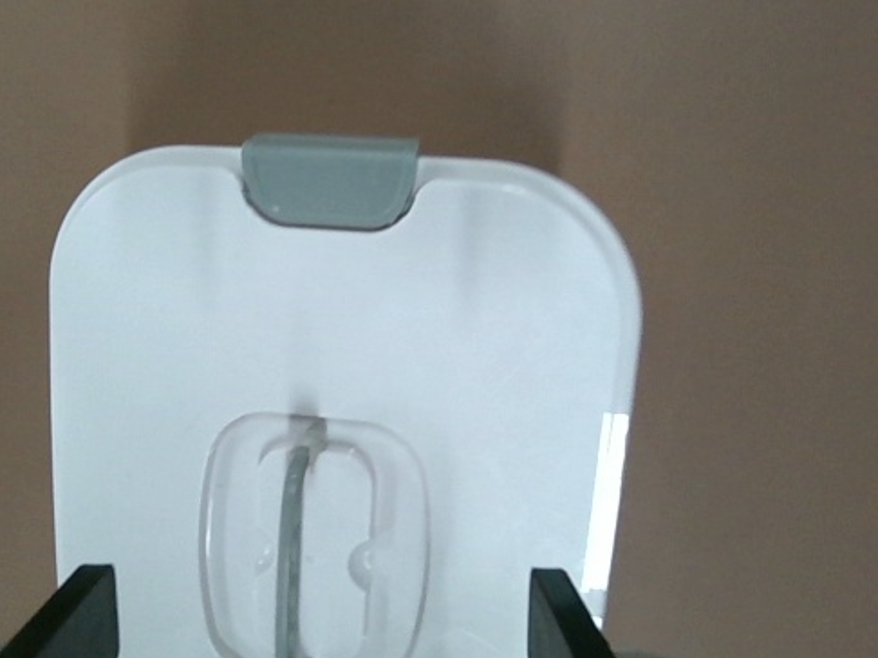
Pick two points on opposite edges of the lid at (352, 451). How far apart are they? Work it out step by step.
Actual size ≈ 23.6 cm
Opposite edges: (55, 451), (622, 451)
Size in pixels = 622 − 55 = 567 px
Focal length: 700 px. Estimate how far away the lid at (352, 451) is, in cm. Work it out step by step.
Depth = focal length × actual size ÷ size in pixels = 700 × 23.6 ÷ 567 = 29.1 cm
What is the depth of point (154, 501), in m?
0.304
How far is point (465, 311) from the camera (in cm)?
25.9
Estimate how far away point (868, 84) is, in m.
0.363
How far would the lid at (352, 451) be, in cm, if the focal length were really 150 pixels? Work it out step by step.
Depth = focal length × actual size ÷ size in pixels = 150 × 23.6 ÷ 567 = 6.2 cm
